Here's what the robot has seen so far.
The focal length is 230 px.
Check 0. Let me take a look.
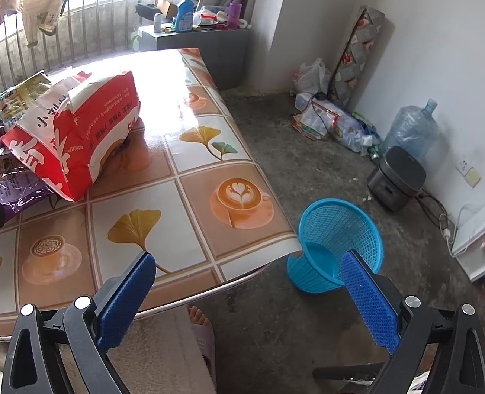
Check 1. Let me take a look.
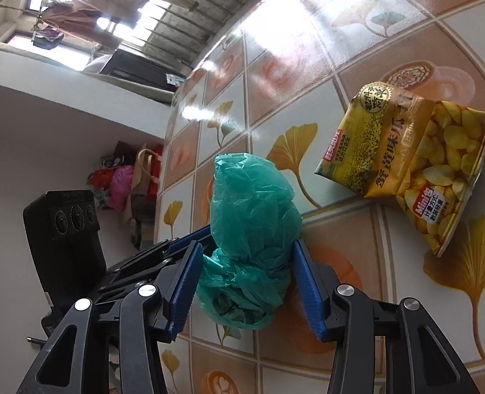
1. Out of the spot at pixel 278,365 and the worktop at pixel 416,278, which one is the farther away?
spot at pixel 278,365
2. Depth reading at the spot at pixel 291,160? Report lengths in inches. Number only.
6.0
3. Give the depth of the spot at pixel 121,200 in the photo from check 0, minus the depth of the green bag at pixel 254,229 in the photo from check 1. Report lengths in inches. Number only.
3.2
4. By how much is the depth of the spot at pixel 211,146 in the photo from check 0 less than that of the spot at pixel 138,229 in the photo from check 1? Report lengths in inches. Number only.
41.9
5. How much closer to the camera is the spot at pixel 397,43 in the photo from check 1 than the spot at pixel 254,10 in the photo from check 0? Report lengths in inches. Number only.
38.9
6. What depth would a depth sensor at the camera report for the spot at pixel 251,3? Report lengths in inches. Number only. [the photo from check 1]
57.7
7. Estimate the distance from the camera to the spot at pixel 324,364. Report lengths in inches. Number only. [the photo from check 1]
3.8
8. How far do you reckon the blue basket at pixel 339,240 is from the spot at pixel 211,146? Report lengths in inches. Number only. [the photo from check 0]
22.8
